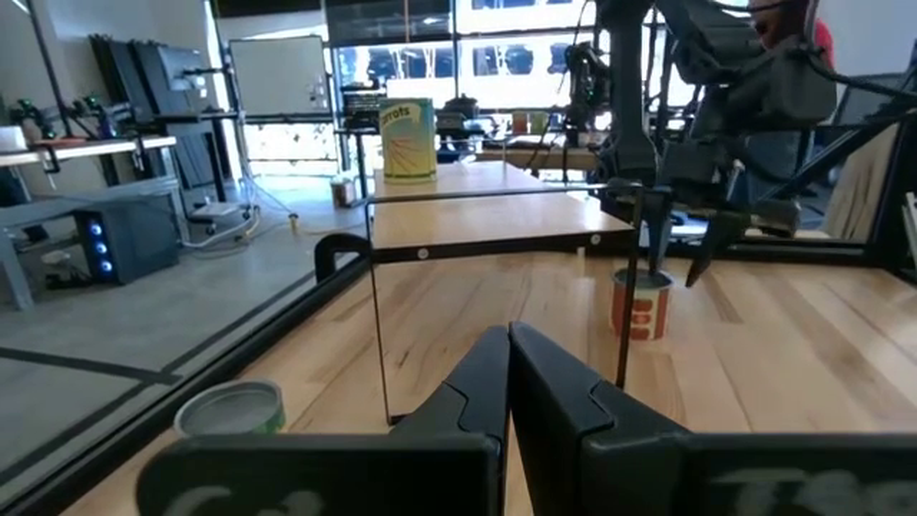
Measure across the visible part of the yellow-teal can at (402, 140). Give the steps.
Physical size ≈ 6.0 cm
Edges: (382, 141), (433, 139)
Size in the image = √((433 − 382)² + (141 − 139)²) = 51 px
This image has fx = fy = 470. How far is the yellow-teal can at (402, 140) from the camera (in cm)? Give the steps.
Distance from the camera = focal length × physical size / size in the image = 470 × 6.0 / 51 = 55.3 cm
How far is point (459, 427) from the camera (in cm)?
6.0
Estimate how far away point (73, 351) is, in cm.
219.8
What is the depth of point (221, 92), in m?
4.190
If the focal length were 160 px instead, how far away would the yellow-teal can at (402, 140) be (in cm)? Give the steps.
Distance from the camera = focal length × physical size / size in the image = 160 × 6.0 / 51 = 18.8 cm
